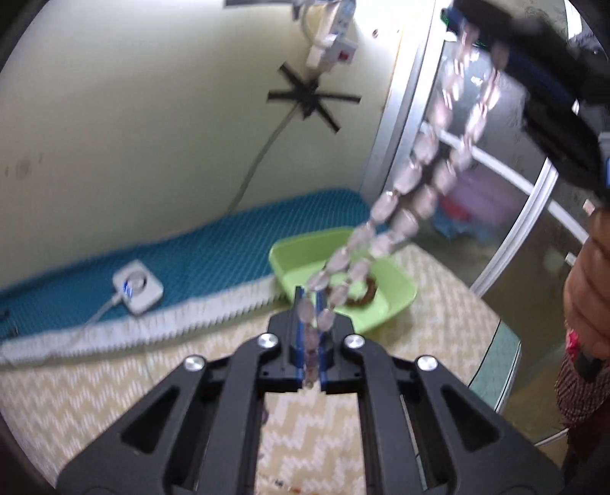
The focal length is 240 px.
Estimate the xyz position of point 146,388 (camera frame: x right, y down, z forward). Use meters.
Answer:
(-0.176, 0.161, 0.174)

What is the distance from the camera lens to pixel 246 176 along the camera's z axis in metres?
0.39

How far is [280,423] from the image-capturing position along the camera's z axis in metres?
0.18

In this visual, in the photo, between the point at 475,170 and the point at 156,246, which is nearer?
the point at 156,246

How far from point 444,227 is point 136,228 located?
0.69 metres

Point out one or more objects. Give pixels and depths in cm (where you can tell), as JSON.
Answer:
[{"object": "bead necklace", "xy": [412, 198]}, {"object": "brown bead bracelet", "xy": [366, 295]}, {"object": "patterned mat", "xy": [439, 305], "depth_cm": 34.8}]

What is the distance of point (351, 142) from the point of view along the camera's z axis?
507mm

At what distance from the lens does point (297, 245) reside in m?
0.34

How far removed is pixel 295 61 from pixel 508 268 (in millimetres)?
612

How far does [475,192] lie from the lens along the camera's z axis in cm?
46.1

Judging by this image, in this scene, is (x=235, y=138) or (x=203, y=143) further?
(x=235, y=138)

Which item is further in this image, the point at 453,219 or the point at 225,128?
the point at 453,219

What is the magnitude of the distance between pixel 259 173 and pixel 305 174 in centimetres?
11.0

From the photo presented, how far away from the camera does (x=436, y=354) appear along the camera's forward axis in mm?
274

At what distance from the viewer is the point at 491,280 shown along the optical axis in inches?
17.14

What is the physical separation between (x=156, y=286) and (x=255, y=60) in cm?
35.5

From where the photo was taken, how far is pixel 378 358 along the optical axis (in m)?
0.07

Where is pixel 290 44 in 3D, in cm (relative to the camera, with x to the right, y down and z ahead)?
(-2.7, -31.1, 27.4)
